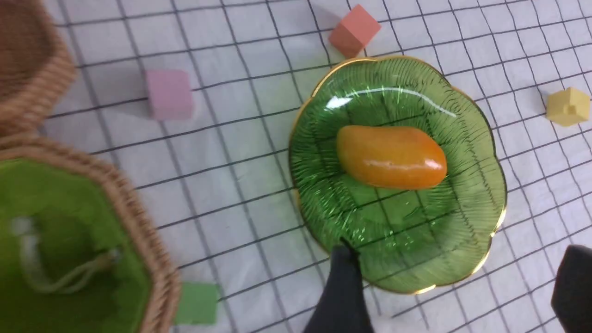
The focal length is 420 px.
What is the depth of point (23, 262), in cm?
32.0
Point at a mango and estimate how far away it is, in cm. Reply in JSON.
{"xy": [391, 157], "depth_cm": 38.9}
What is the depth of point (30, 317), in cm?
31.3
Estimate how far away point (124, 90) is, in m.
0.378
